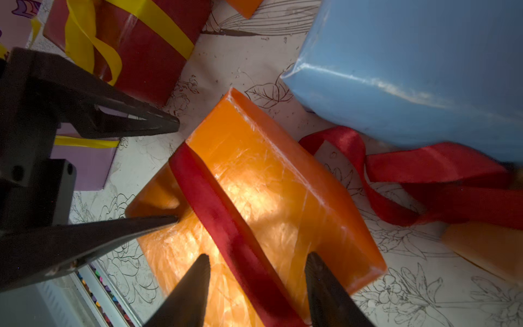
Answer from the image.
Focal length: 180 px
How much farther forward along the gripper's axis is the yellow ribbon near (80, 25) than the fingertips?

12.9cm

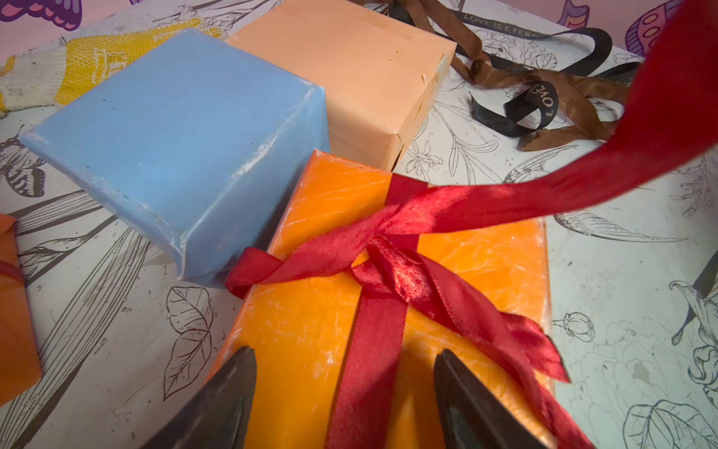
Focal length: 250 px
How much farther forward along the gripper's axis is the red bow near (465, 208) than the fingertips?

3.0cm

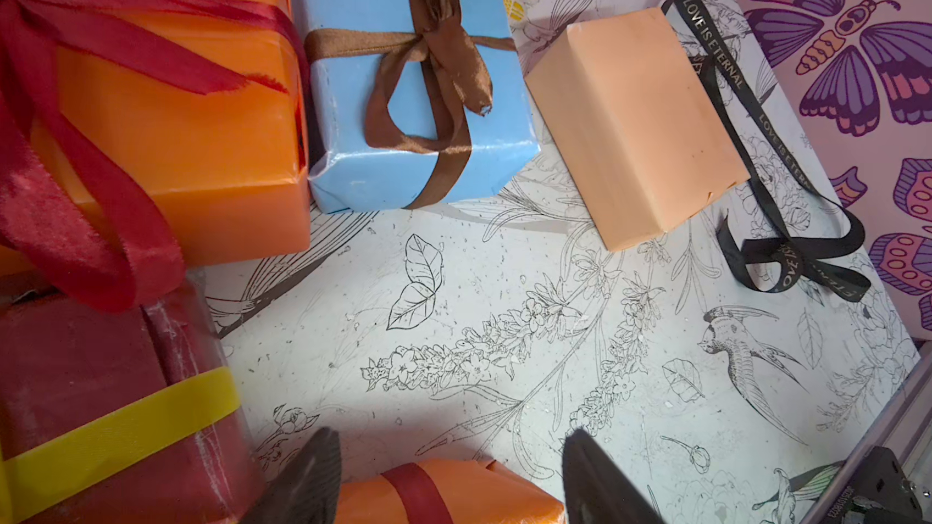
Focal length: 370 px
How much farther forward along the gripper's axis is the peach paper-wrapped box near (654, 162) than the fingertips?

21.9cm

